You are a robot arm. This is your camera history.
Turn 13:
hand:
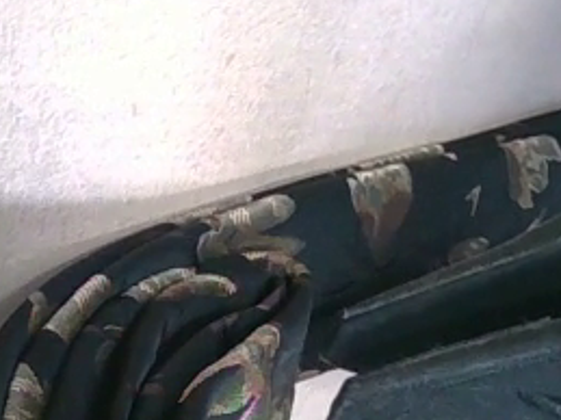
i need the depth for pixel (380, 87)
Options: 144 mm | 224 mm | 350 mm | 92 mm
224 mm
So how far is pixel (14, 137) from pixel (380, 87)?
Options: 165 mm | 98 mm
98 mm
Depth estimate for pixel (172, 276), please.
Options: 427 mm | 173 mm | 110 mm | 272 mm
173 mm
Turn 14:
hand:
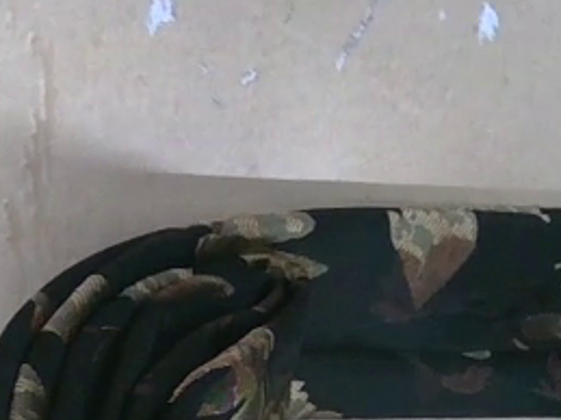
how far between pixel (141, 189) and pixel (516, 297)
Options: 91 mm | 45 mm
91 mm
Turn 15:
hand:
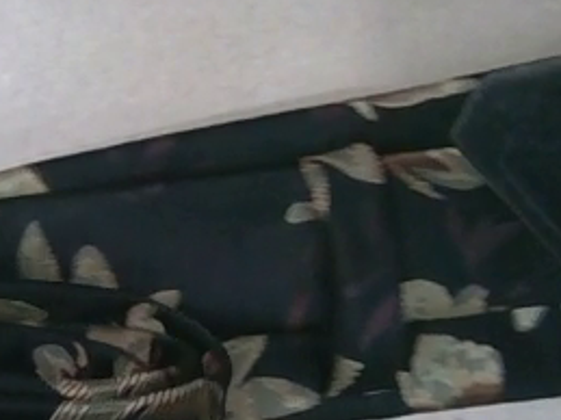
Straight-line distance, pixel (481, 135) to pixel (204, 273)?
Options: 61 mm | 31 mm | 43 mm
61 mm
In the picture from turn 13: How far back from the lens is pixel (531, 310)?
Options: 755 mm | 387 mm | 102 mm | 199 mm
199 mm
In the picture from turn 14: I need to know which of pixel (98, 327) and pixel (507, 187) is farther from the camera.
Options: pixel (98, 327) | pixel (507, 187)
pixel (507, 187)
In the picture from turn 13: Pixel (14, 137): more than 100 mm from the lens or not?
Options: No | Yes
Yes
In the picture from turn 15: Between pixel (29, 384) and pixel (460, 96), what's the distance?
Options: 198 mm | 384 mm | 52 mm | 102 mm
102 mm
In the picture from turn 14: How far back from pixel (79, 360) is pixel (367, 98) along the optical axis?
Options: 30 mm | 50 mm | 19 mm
50 mm
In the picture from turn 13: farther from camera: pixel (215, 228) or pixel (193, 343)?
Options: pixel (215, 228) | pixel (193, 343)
pixel (215, 228)
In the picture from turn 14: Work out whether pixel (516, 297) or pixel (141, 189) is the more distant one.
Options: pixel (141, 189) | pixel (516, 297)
pixel (516, 297)
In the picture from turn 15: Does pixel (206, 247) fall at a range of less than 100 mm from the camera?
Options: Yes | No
No
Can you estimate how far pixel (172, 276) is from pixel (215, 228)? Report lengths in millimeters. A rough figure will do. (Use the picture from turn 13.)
16 mm
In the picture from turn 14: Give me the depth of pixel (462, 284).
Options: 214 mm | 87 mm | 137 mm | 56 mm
214 mm
